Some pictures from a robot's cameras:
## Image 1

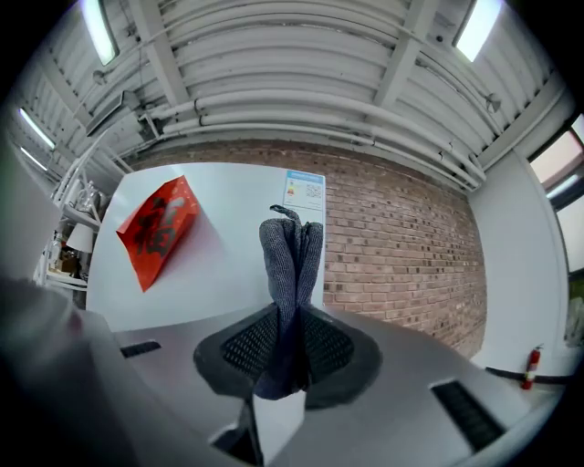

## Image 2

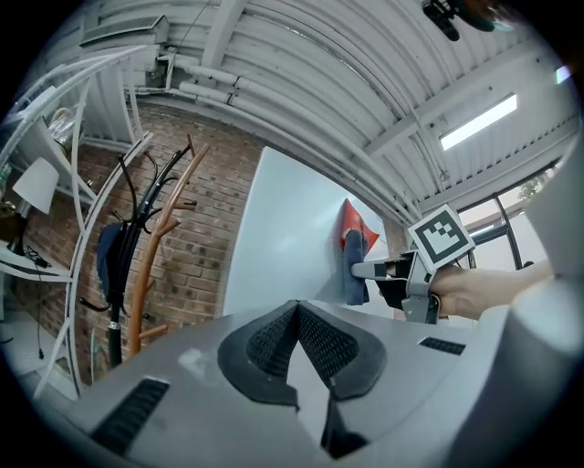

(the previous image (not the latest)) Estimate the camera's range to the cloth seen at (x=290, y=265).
106mm
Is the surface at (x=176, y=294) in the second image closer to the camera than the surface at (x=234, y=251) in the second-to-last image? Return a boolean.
false
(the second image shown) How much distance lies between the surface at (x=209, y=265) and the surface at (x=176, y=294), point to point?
230mm
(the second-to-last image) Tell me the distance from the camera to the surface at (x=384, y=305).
727mm
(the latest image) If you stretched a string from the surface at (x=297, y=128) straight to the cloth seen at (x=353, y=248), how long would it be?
1268mm
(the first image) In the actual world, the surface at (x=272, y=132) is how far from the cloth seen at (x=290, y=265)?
1429mm
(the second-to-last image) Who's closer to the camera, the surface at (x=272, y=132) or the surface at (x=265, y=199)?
the surface at (x=265, y=199)
